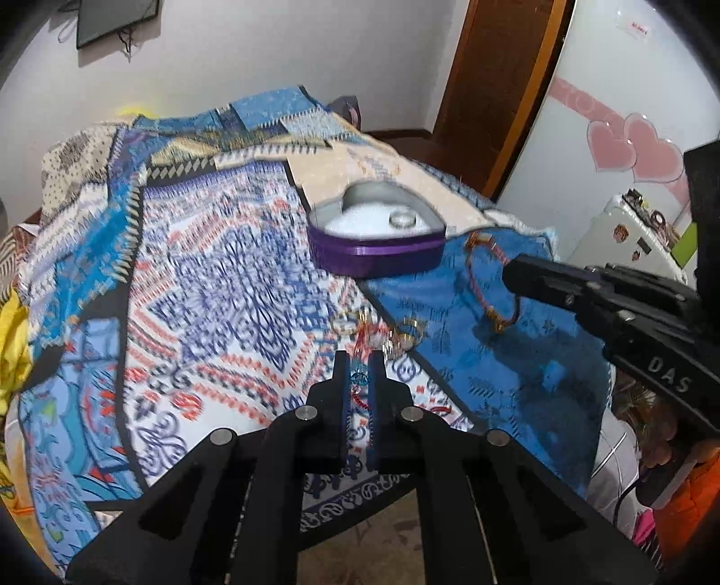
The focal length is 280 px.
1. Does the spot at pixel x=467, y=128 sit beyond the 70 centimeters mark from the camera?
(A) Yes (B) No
(A)
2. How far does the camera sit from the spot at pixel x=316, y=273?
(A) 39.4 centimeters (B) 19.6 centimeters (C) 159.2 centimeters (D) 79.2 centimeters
(B)
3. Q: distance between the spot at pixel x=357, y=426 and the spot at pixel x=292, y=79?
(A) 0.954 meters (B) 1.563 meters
(B)
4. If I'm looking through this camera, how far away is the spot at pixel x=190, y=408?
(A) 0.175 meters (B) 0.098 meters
(B)
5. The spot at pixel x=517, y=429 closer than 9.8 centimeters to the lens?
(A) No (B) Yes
(A)
